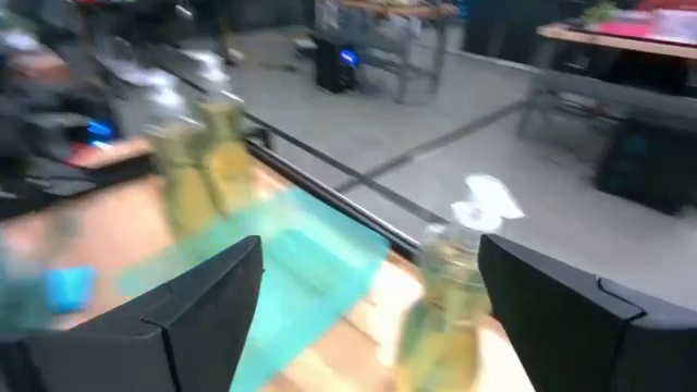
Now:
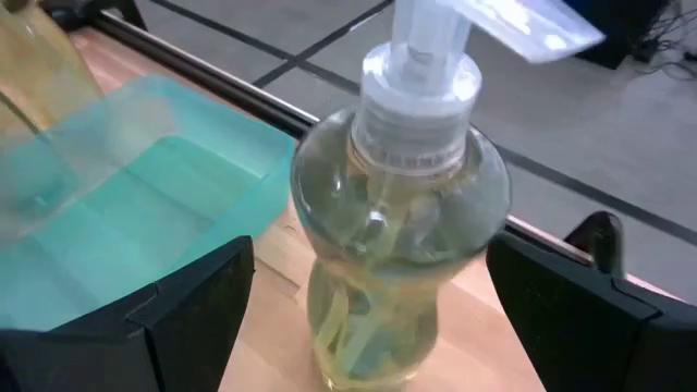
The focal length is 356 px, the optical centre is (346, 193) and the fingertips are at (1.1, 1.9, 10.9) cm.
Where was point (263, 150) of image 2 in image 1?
[356, 244]
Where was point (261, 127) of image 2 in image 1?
[360, 228]
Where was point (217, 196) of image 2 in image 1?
[322, 274]
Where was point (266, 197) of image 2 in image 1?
[357, 279]
